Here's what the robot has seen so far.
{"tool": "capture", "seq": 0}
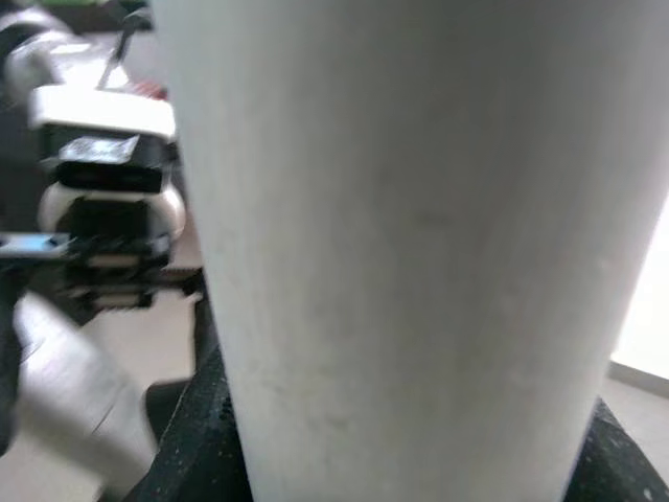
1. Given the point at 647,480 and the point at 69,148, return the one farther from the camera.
the point at 69,148
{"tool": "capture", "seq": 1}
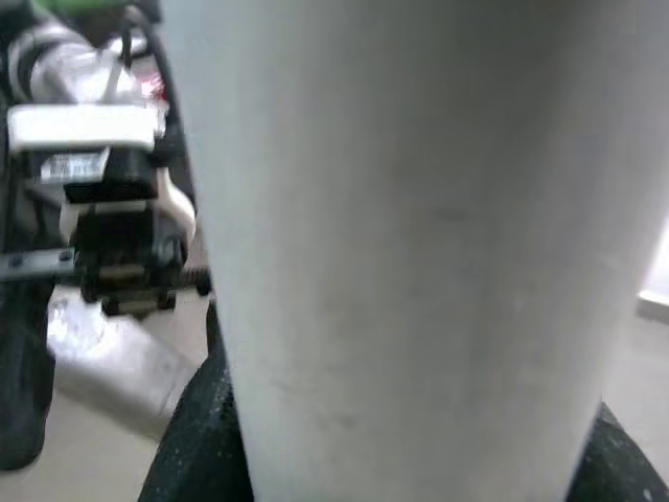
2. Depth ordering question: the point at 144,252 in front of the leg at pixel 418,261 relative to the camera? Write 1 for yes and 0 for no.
0
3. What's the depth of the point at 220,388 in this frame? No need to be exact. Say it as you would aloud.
three inches
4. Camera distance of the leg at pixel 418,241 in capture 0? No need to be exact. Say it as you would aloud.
two inches
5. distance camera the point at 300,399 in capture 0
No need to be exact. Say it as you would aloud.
two inches
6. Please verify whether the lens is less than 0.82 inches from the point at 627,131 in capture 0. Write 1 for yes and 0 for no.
0
